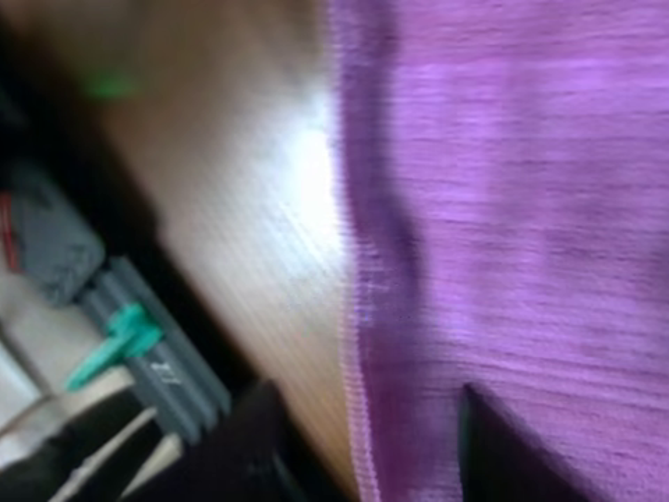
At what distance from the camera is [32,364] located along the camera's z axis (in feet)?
6.75

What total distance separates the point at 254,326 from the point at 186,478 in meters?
0.17

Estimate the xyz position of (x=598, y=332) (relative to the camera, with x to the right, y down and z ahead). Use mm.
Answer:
(98, 30, 160)

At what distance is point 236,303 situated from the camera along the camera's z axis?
23.5 cm

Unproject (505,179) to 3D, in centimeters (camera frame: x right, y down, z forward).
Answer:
(6.2, -2.6, 16.0)

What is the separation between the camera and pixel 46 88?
24.6 centimetres

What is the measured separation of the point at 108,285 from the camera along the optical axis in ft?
0.81

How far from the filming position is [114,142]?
0.775 feet

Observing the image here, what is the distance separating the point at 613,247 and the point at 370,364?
0.11 meters

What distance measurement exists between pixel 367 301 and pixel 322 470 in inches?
4.33

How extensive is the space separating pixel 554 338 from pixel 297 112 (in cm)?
13.6

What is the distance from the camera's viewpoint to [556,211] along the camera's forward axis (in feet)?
0.51

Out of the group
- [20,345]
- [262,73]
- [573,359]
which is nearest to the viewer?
[573,359]

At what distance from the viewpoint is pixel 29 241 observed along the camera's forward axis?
9.67 inches

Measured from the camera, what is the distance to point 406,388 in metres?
0.21

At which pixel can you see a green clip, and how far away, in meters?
(116, 342), 0.239 meters

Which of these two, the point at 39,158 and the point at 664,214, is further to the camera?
the point at 39,158

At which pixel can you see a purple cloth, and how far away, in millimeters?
(593, 208), 148 millimeters
